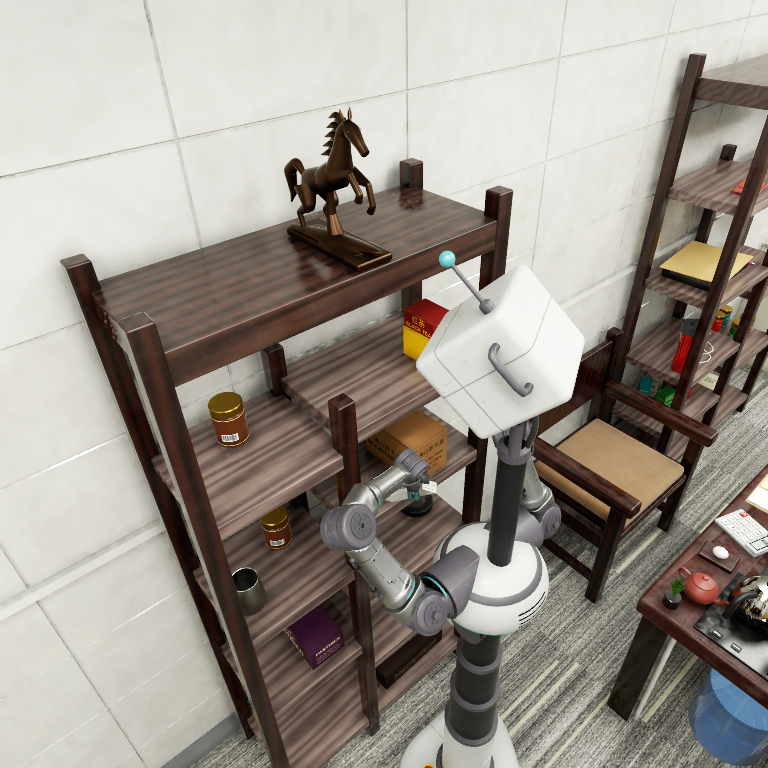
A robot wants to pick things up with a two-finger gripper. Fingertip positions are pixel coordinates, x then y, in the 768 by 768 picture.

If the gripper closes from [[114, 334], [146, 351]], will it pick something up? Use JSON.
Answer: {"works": true}

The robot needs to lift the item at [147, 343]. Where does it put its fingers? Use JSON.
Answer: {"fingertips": [[119, 346], [160, 330]]}

